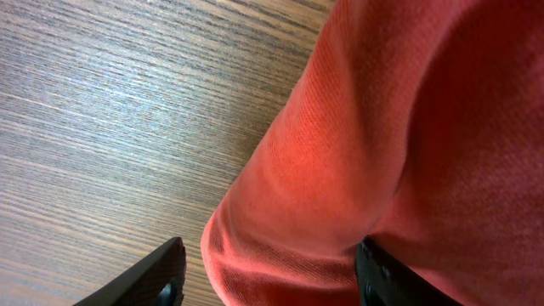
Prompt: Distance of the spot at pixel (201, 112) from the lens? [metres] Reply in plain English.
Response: The spot at pixel (201, 112) sits 0.101 m from the camera.

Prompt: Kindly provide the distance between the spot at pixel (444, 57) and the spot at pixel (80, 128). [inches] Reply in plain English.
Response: The vector from the spot at pixel (444, 57) to the spot at pixel (80, 128) has a length of 5.1 in.

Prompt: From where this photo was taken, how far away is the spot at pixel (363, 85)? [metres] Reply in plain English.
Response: The spot at pixel (363, 85) is at a depth of 0.074 m.

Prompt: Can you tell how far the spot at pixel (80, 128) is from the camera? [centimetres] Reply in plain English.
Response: The spot at pixel (80, 128) has a depth from the camera of 11.1 cm.

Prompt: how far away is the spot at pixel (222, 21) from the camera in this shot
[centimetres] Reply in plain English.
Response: The range from the camera to the spot at pixel (222, 21) is 8.2 cm.

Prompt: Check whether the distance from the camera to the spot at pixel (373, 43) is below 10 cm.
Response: yes

